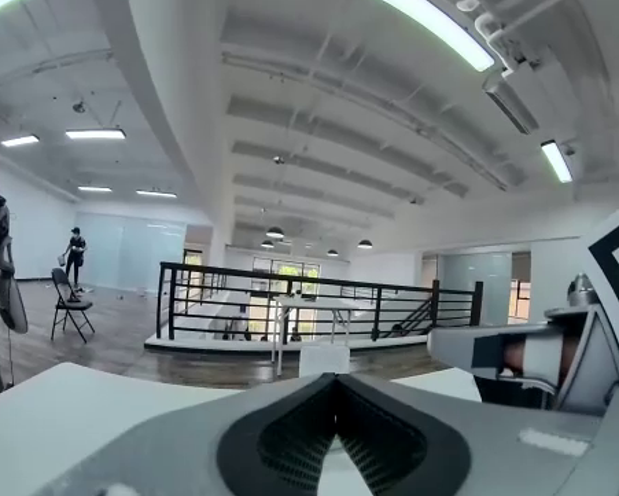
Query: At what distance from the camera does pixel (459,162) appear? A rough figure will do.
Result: It's roughly 3.4 m from the lens.
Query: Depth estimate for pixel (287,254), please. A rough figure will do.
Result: Roughly 5.8 m.
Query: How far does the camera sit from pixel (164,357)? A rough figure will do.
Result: Estimated at 1.8 m.
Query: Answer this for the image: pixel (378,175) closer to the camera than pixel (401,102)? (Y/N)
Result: N
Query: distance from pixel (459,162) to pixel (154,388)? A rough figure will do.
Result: They're about 4.9 m apart.
